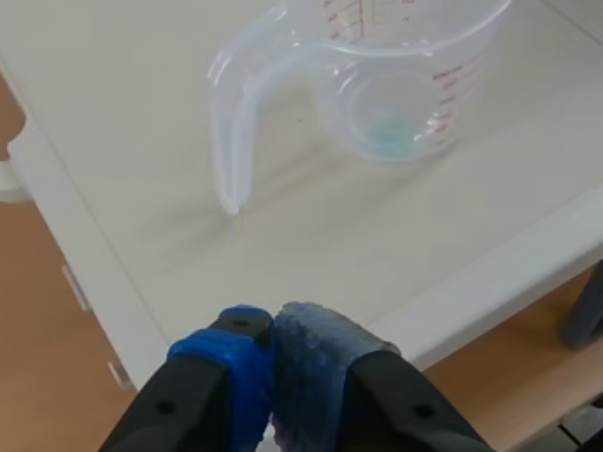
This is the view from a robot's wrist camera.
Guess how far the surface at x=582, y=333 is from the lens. 47.4 cm
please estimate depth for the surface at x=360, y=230 31.9 cm
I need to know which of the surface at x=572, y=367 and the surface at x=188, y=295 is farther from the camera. the surface at x=572, y=367
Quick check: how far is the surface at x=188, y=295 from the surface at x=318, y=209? 7.2 cm
